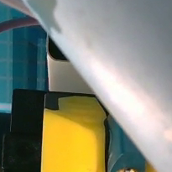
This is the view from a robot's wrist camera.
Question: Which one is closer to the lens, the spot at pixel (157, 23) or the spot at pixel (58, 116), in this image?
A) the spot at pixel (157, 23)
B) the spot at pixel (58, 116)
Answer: A) the spot at pixel (157, 23)

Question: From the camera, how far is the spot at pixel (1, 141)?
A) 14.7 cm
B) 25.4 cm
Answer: B) 25.4 cm

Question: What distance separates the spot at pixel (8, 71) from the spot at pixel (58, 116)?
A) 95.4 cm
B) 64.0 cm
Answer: B) 64.0 cm

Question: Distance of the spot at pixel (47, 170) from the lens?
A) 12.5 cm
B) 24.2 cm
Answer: A) 12.5 cm

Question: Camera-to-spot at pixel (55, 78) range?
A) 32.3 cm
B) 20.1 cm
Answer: B) 20.1 cm

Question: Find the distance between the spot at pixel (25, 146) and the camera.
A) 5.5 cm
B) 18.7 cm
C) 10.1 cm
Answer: B) 18.7 cm

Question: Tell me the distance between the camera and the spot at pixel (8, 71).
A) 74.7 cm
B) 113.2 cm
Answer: A) 74.7 cm

